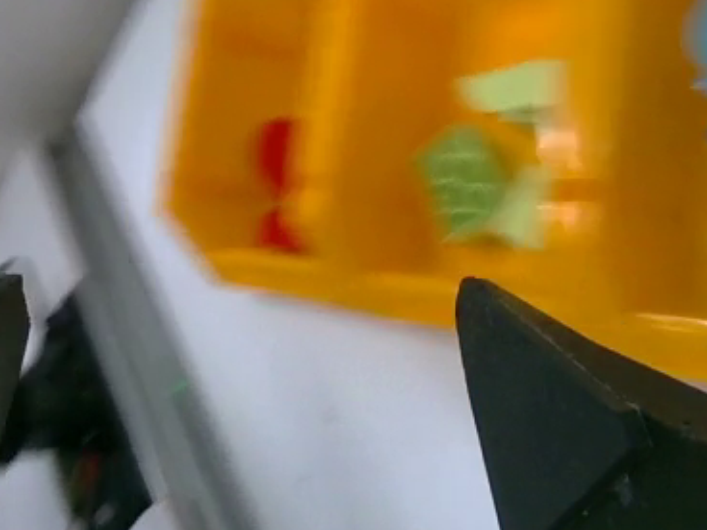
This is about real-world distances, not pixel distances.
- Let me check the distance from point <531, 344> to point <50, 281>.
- 62.5 cm
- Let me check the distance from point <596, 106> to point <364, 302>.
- 15.3 cm
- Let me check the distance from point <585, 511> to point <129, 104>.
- 59.8 cm
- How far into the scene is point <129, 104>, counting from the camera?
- 62.5 cm
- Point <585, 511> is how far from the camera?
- 9.5 cm
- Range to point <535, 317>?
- 12.2 cm
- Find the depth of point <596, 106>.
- 25.3 cm
